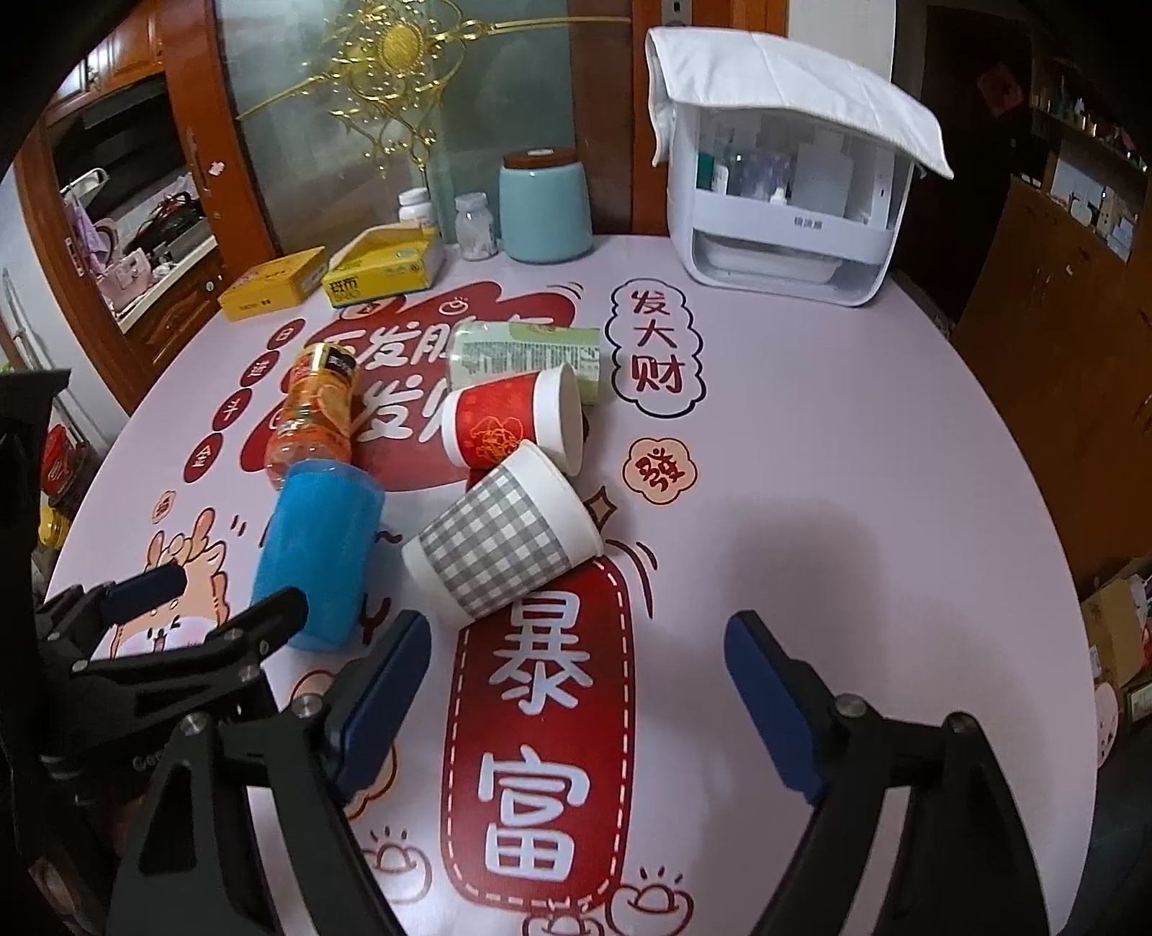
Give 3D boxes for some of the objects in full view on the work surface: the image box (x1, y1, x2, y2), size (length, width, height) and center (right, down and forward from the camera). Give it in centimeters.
gray checkered paper cup: [402, 441, 603, 630], [8.3, 5.3, 6.9], [-3.7, 4.6, 21.3] cm

